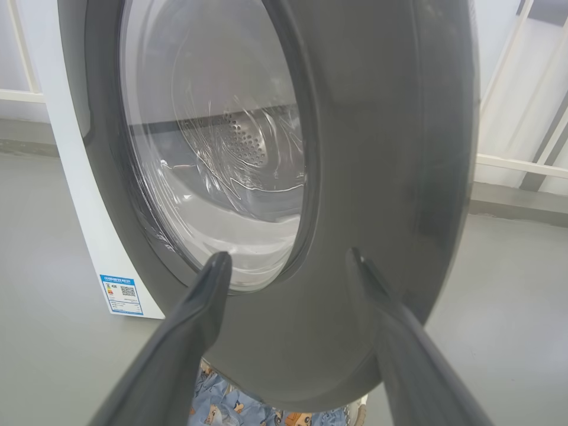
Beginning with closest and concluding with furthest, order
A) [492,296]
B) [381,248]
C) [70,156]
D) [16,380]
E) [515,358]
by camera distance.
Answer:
[381,248] → [70,156] → [16,380] → [515,358] → [492,296]

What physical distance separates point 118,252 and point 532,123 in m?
1.472

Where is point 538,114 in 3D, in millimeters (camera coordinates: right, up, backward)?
(1006, 389, -1081)

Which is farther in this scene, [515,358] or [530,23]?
[530,23]

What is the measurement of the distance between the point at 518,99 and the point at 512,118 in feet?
0.235

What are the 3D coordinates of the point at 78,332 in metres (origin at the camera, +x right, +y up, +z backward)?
(-0.409, -0.239, -0.595)

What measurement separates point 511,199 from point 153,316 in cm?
138.3

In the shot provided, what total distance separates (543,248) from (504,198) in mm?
263

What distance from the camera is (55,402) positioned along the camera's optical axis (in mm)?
484

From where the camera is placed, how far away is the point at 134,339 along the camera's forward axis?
0.593 m

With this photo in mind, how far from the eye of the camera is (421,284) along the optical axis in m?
0.128

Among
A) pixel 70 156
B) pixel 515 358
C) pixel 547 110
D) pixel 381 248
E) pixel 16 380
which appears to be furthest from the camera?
pixel 547 110

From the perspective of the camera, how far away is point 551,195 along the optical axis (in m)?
1.248

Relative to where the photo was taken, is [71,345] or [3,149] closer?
[71,345]

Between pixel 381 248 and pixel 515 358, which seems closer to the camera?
pixel 381 248

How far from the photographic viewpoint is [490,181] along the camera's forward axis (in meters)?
1.301

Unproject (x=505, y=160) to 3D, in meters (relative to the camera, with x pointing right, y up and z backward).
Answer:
(0.946, 0.226, -1.197)

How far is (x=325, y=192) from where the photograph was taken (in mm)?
151

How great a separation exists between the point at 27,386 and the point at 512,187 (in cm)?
172.8

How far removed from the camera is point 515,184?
1.286 metres

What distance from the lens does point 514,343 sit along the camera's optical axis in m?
0.660

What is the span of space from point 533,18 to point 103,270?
1422 millimetres

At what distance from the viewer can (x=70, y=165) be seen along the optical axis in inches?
16.98
